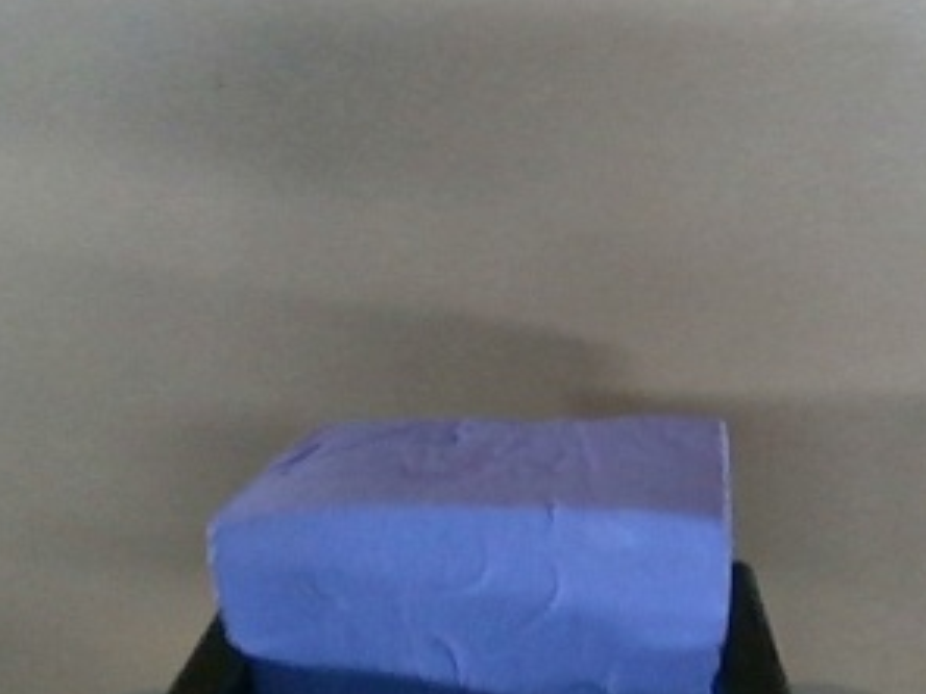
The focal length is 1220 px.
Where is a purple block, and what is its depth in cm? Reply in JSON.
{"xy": [477, 611], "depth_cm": 13.0}
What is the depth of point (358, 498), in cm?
13.3
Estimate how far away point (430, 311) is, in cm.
23.5
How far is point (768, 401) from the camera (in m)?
0.225
